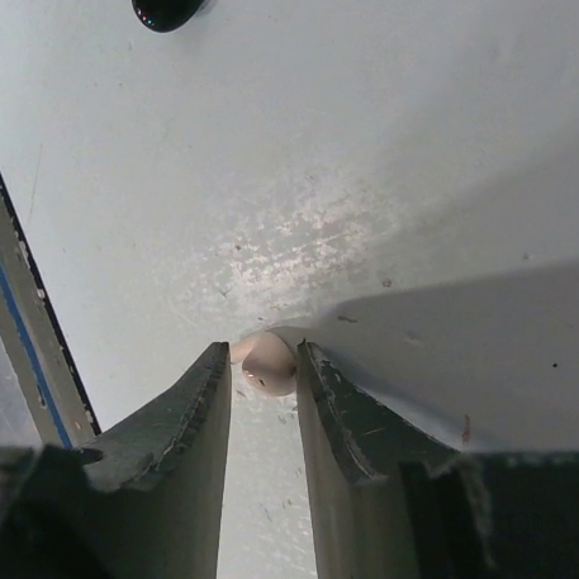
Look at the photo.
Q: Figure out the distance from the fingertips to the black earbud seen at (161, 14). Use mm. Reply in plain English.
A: The black earbud seen at (161, 14) is 92 millimetres away.
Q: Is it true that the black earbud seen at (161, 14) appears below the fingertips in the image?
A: No.
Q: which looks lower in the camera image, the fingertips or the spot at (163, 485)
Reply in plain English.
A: In the camera image, the spot at (163, 485) appears lower than the fingertips.
